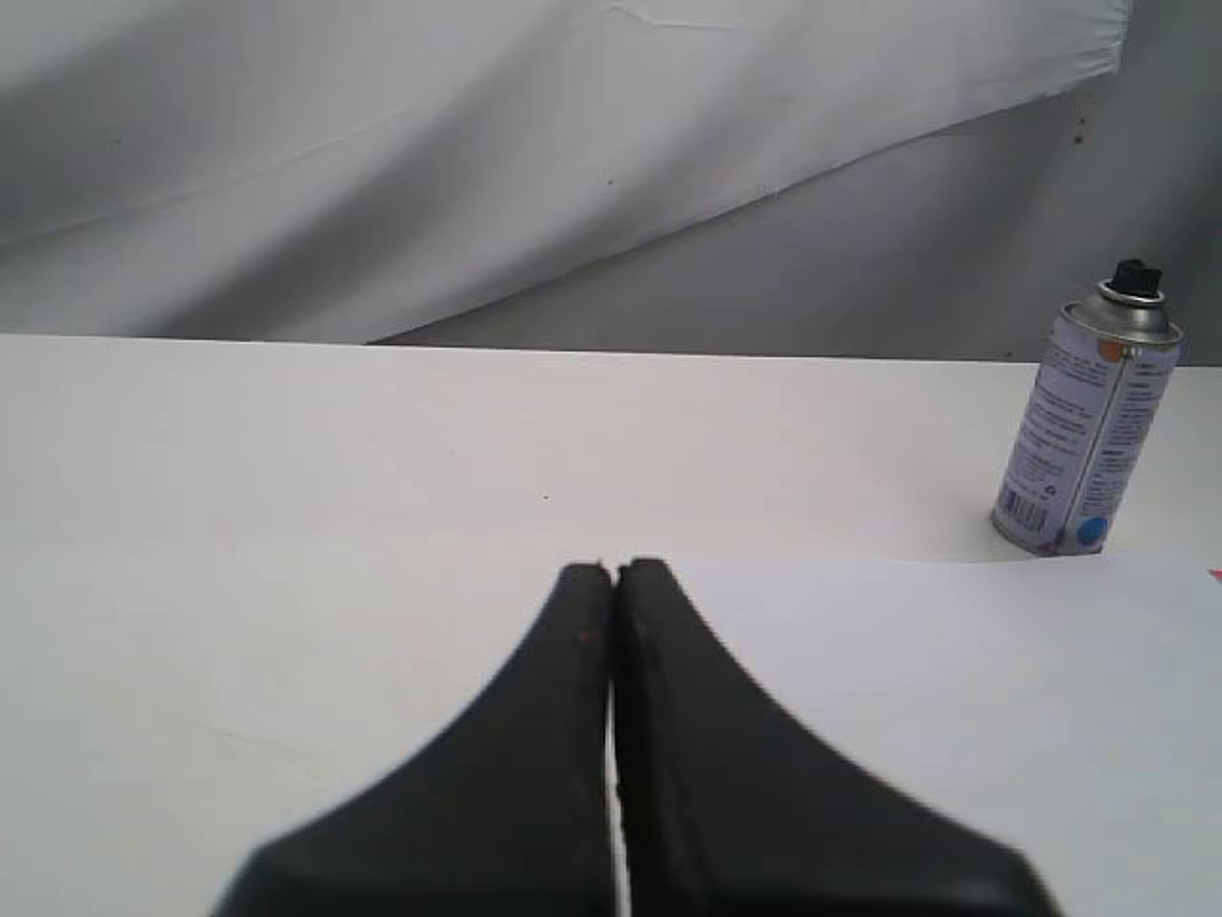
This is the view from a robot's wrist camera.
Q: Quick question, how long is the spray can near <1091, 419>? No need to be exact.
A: The estimate for the length of the spray can near <1091, 419> is 7 in.
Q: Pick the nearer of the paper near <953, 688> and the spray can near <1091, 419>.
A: When the paper near <953, 688> and the spray can near <1091, 419> are compared by distance to the camera, the closer is the paper.
